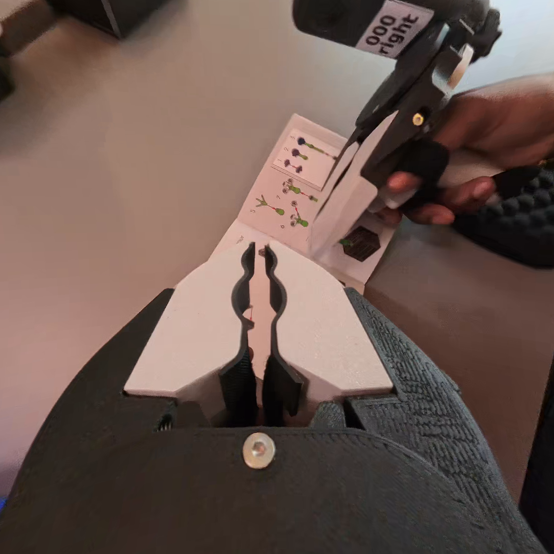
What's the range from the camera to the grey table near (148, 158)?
approximately 9.2 inches
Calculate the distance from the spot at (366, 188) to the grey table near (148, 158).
approximately 7.7 inches
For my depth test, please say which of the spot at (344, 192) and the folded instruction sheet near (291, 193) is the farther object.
the folded instruction sheet near (291, 193)
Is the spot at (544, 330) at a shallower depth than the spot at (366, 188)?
nope
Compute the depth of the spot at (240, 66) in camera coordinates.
approximately 10.8 inches
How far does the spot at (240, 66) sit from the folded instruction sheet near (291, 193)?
approximately 6.4 inches
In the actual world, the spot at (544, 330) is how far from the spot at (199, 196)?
approximately 12.0 inches
